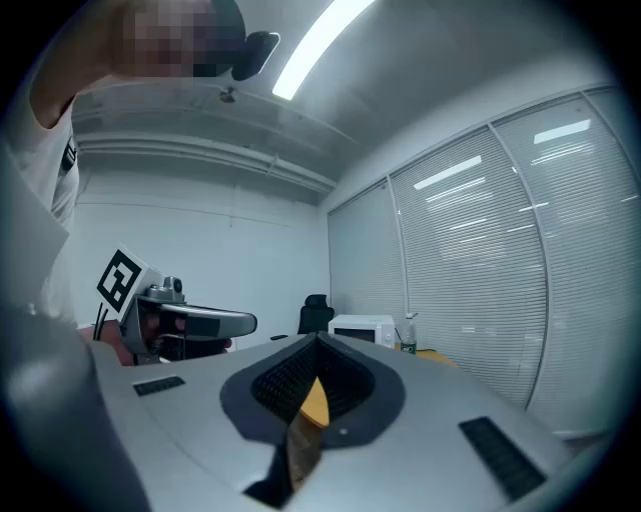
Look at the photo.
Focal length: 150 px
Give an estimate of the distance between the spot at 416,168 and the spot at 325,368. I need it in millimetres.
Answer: Approximately 1628 mm
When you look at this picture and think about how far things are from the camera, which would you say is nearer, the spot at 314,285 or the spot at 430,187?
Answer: The spot at 430,187
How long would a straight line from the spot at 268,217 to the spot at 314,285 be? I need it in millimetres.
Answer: Approximately 1100 mm
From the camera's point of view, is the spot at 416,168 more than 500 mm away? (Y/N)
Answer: Y
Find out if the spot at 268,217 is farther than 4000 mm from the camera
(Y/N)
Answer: N
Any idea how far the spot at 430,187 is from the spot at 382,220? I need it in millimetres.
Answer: Approximately 551 mm
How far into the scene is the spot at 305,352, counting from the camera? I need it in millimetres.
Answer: Approximately 85 mm
